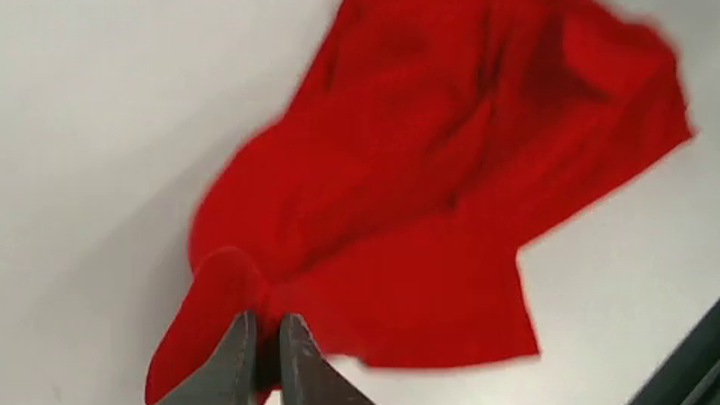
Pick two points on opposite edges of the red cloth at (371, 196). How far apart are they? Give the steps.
True size ≈ 21.3 cm
Opposite edges: (271, 126), (523, 302)
Apparent size = sqrt((523 - 271)^2 + (302 - 126)^2) = 307 px
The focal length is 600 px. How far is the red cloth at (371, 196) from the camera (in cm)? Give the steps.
Depth = focal length * true size / apparent size = 600 * 21.3 / 307 = 41.6 cm
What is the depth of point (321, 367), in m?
0.105
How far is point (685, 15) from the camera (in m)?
0.470
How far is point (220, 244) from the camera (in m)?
0.381
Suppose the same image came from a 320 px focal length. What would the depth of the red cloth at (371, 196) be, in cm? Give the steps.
Depth = focal length * true size / apparent size = 320 * 21.3 / 307 = 22.2 cm
